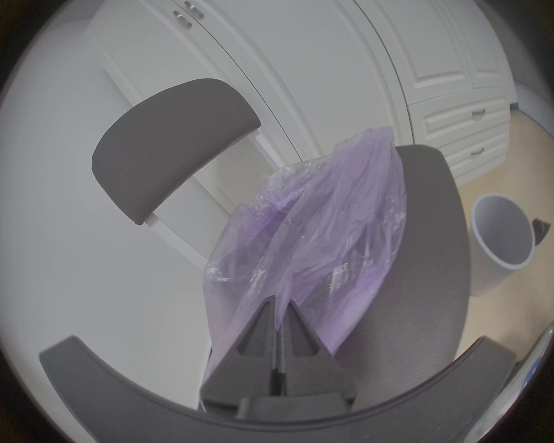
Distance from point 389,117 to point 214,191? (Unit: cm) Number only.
70.0
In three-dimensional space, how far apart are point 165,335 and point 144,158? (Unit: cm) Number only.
62.5
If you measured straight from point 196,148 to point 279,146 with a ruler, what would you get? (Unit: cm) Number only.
28.0
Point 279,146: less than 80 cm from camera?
yes
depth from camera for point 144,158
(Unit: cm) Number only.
19.7
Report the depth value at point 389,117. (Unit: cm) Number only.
33.5
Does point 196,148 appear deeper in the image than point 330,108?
no
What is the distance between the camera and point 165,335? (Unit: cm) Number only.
40.4
